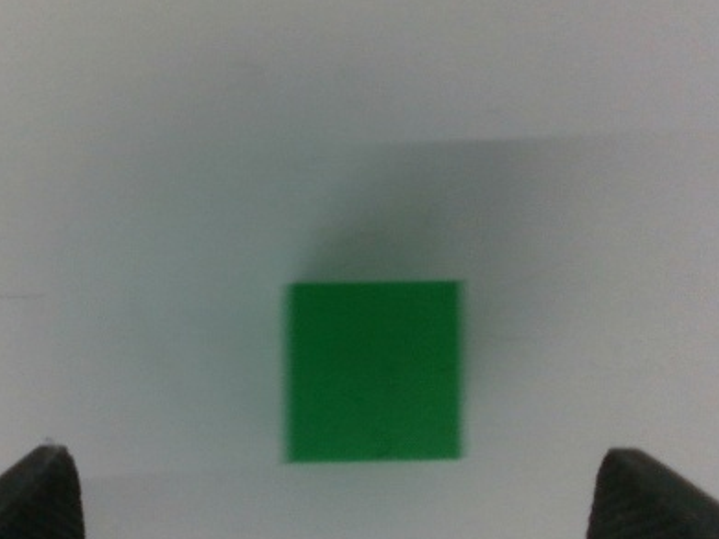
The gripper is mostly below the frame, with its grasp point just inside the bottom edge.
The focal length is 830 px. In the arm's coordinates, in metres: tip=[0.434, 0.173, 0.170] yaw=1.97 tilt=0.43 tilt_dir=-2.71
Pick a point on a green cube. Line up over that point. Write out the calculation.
Green cube: pixel (374, 361)
Going straight down, the gripper lands at: (316, 436)
Offset right in the picture: about 0.016 m
Offset up in the picture: about 0.022 m
Picture right, in the arm's axes = (cos(yaw), sin(yaw)) = (cos(1.97), sin(1.97)) = (-0.389, 0.921)
Picture up, in the arm's axes = (-sin(yaw), cos(yaw)) = (-0.921, -0.389)
Move = offset right * picture right + offset up * picture up = 0.016 * (-0.389, 0.921) + 0.022 * (-0.921, -0.389) = (-0.026, 0.006) m
Target = tip + move = (0.434, 0.173) + (-0.026, 0.006) = (0.408, 0.179) m
Distance to move = sqrt((-0.026)^2 + 0.006^2) = 0.027 m
Lined up before the move (within 0.02 m)? 0.027 >= 0.02, so no
